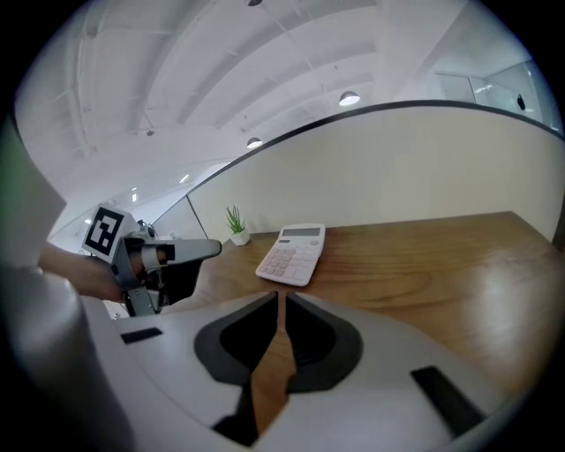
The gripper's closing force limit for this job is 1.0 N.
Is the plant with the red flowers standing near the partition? There is a plant near the partition, but it has plain green leaves and no red flowers.
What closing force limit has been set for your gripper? 1.0 N
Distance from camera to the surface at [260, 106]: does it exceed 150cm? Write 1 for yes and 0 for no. 1
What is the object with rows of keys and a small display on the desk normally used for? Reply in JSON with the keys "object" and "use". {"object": "calculator", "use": "doing arithmetic"}
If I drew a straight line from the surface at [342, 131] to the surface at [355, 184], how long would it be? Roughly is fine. 12cm
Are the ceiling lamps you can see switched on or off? The ceiling lamps are switched on.
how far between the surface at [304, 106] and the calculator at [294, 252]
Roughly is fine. 518cm
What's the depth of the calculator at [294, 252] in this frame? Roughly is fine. 27cm
